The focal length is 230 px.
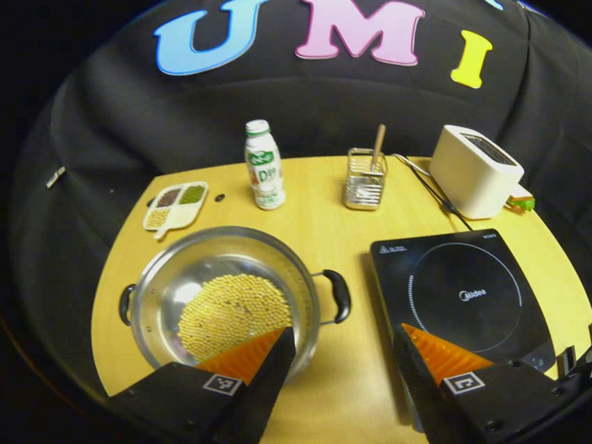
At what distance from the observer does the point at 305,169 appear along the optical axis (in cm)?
57.7

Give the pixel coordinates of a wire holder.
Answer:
(365, 182)

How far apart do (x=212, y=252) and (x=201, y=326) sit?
0.138 m

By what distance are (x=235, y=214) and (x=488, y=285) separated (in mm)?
486

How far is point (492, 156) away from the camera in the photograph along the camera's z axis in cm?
30.4

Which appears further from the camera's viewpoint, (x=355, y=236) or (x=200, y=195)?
(x=200, y=195)

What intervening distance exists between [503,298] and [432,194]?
325mm

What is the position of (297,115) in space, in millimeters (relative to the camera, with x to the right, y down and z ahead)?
(-10, -351, 590)

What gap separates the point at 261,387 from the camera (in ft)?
0.236

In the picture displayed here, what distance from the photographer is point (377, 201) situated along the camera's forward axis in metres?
0.409

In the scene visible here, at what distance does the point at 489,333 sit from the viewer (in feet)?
0.545

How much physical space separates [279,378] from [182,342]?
25.8cm

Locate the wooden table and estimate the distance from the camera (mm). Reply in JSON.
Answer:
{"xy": [326, 231], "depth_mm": 402}

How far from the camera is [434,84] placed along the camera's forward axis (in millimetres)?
450

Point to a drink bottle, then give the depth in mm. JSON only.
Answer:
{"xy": [263, 166], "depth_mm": 385}

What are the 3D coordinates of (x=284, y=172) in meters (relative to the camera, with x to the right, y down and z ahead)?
(-0.034, -0.147, 0.577)

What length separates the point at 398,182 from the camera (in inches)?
19.50

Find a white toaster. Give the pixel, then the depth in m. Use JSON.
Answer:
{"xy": [477, 171], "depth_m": 0.311}

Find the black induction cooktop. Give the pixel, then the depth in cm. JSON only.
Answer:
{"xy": [462, 294], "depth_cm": 21.7}

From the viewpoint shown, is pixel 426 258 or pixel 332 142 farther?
pixel 332 142

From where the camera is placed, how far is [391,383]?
190mm

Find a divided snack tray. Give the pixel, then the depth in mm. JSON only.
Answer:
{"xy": [177, 205], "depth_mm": 481}

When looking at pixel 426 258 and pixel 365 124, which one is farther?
pixel 365 124
